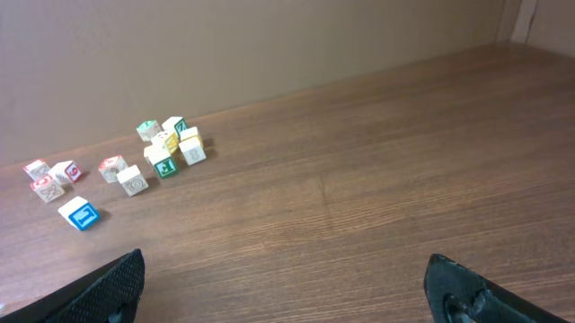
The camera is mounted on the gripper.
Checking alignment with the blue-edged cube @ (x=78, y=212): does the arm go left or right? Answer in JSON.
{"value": "left"}
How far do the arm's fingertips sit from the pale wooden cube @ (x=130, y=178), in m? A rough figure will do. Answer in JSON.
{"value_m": 0.39}
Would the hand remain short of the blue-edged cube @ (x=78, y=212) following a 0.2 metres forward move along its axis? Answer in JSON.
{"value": true}
